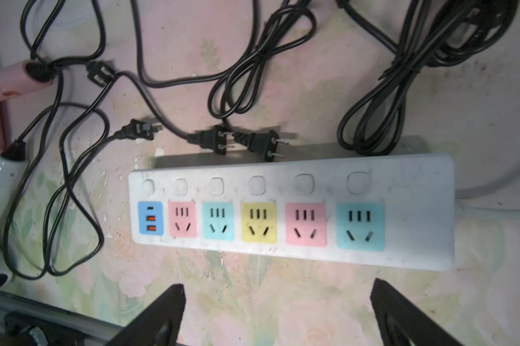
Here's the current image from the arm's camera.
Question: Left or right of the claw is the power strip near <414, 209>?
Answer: right

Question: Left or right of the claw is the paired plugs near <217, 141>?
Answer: left

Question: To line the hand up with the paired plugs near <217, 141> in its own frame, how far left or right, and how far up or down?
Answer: left: 59 millimeters, then up: 30 millimeters

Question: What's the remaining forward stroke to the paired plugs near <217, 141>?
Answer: 133 millimeters

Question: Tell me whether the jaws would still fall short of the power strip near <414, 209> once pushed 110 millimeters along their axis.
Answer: no

